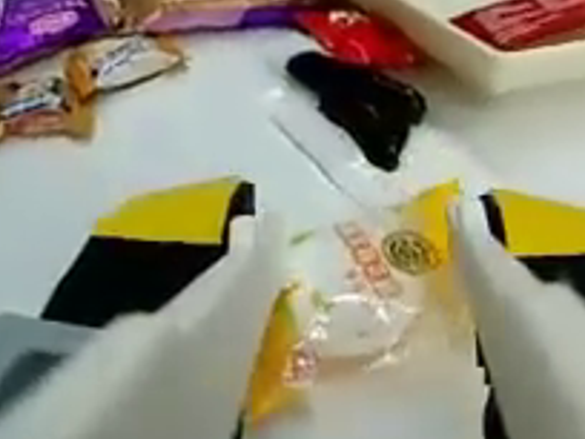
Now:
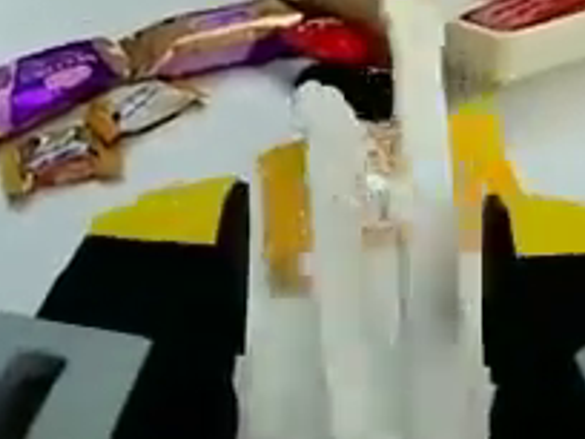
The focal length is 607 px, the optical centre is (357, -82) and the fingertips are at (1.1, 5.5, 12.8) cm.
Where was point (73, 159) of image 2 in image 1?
[44, 112]
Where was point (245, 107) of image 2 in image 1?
[227, 77]
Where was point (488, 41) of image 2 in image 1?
[484, 56]
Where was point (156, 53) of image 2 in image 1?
[146, 7]
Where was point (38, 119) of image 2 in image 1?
[19, 62]
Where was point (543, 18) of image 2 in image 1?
[548, 33]
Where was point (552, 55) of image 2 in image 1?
[552, 72]
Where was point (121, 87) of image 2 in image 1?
[106, 39]
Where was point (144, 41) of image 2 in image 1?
out of view
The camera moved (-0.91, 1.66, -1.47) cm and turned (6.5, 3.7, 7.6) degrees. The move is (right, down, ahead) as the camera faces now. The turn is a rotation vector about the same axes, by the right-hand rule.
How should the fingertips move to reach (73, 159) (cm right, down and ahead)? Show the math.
In image 1: (44, 112)
Lens distortion: large, but it mostly cancels out here
Without the rotation = (44, 112) rotated by (-6.5, -3.7, -7.6) degrees = (12, 247)
Shift in y = 247 - 159 = 88 px
Pixels from centre = 247 - (-82) = 329 px
Depth = (focal length * move down - pixels from centre * move ahead) / shift = (607 * 1.66 - 329 * (-1.47)) / 88 = (1007.62 - (-483.63)) / 88 = 1491.25 / 88 = 16.9 cm
Right of the camera: about -9.2 cm
Down from the camera: about 7.7 cm
Offset = (right, down, depth) - fingertips = (-9.2, 7.7, 16.9) - (1.1, 5.5, 12.8) = (-10.3, 2.2, 4.1) cm
If I closed now, would that point be between the fingertips? no
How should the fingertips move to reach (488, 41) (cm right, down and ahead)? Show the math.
In image 1: (484, 56)
Lens distortion: small
Without the rotation = (484, 56) rotated by (-6.5, -3.7, -7.6) degrees = (469, 112)
Shift in y = 112 - 41 = 71 px
Pixels from centre = 112 - (-82) = 194 px
Depth = (focal length * move down - pixels from centre * move ahead) / shift = (607 * 1.66 - 194 * (-1.47)) / 71 = (1007.62 - (-285.18)) / 71 = 1292.8 / 71 = 18.2 cm
Right of the camera: about 4.1 cm
Down from the camera: about 3.8 cm
Offset = (right, down, depth) - fingertips = (4.1, 3.8, 18.2) - (1.1, 5.5, 12.8) = (3.0, -1.7, 5.4) cm
If I closed now, would that point be between the fingertips? no
